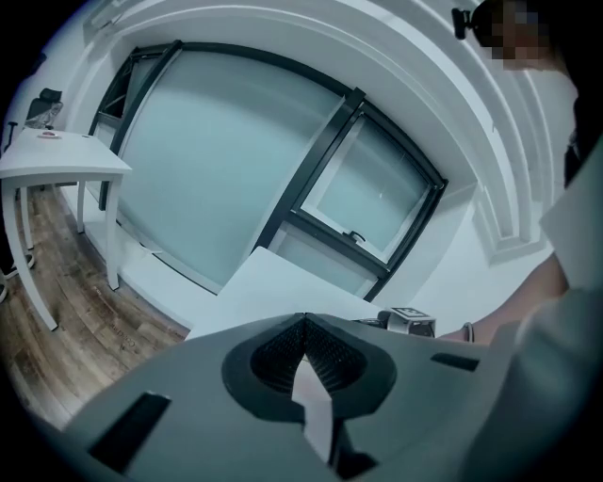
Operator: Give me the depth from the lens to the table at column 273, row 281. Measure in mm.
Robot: 395 millimeters
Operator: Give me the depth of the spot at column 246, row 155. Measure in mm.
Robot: 732 millimeters
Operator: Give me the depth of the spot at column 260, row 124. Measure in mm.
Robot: 682 millimeters
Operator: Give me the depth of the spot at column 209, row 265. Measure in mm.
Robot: 922 millimeters
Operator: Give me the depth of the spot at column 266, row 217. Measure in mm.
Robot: 845 millimeters
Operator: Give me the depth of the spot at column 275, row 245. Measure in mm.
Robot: 908 millimeters
